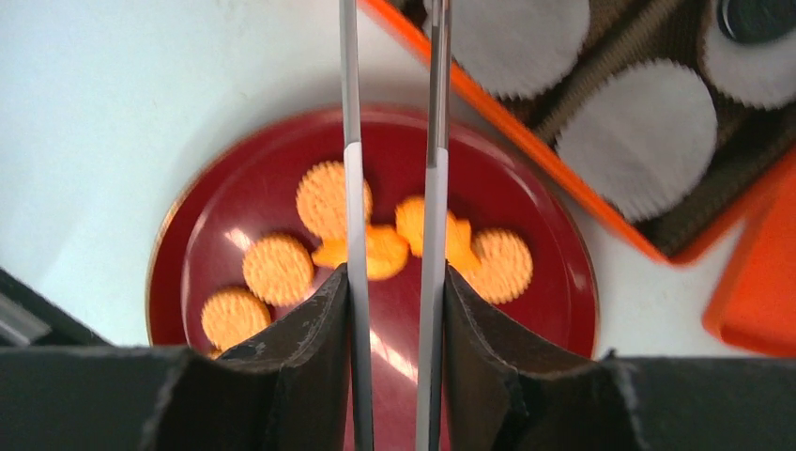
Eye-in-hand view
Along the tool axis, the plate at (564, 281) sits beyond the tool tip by 63 millimeters.
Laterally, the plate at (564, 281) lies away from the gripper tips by 114 millimeters right.
